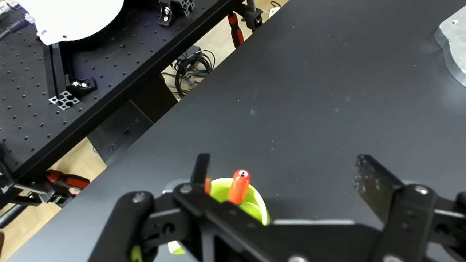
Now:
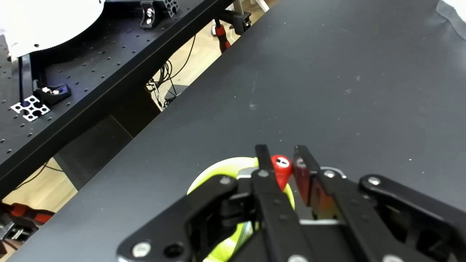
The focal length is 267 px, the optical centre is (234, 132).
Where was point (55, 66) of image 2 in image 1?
[80, 53]
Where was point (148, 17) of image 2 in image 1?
[165, 15]
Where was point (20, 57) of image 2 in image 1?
[50, 45]
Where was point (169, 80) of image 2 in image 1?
hidden
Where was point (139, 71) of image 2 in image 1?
[155, 68]
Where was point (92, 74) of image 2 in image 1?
[114, 69]
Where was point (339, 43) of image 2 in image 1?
[338, 58]
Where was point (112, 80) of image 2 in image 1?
[132, 77]
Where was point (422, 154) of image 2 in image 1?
hidden
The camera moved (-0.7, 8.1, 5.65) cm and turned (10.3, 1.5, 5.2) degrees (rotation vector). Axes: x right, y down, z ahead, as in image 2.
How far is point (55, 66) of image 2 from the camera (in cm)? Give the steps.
Same point in image 1: (80, 53)
Lens distortion: small
Without the rotation = (80, 53) rotated by (-10.3, -1.5, -5.2) degrees = (71, 116)
Disparity in y = 116 - 66 = 50 px
Pixels from centre = 116 - 132 = -16 px
Depth = (focal length · move down - pixels from centre · move ahead) / disparity = (267 · 8.1 - (-16) · 5.65) / 50 = (2162.7 - (-90.4)) / 50 = 2253.1 / 50 = 45.1 cm
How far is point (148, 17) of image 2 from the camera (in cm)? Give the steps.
Same point in image 1: (165, 15)
Lens distortion: small
Without the rotation = (165, 15) rotated by (-10.3, -1.5, -5.2) degrees = (154, 74)
Disparity in y = 74 - 17 = 57 px
Pixels from centre = 74 - 132 = -58 px
Depth = (focal length · move down - pixels from centre · move ahead) / disparity = (267 · 8.1 - (-58) · 5.65) / 57 = (2162.7 - (-327.7)) / 57 = 2490.4 / 57 = 43.7 cm
